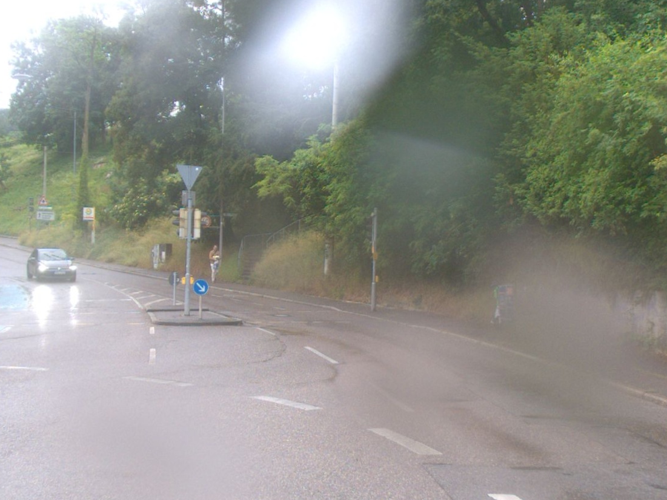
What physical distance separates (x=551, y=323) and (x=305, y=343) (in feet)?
23.0

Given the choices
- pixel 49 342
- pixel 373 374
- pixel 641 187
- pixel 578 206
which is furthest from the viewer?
pixel 49 342

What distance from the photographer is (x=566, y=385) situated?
1437 centimetres

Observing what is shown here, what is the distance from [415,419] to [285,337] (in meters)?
11.6

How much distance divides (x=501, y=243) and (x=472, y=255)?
14.4ft

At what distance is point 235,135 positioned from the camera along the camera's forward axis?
51.1 meters

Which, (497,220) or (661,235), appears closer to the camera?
(661,235)

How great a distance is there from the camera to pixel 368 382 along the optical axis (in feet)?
47.5

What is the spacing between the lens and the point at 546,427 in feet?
34.4

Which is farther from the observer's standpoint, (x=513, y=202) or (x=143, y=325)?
(x=143, y=325)

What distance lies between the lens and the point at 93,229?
7587 cm

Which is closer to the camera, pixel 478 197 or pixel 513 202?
pixel 513 202

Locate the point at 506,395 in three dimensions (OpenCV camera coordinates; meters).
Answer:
(2.35, 1.89, 13.25)

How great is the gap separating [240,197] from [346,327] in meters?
30.6

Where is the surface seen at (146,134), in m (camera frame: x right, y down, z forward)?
(-9.94, -5.90, 52.48)

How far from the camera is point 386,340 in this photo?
879 inches

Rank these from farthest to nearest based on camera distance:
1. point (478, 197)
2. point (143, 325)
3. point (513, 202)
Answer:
point (143, 325)
point (478, 197)
point (513, 202)

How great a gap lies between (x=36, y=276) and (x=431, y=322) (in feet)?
80.1

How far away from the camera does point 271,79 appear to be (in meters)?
59.1

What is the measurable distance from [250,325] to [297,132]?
2642 centimetres

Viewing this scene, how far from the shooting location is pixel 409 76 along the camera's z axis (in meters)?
31.3

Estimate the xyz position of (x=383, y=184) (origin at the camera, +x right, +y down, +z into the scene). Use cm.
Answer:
(173, -215, 3396)

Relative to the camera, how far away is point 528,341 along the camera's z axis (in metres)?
21.4
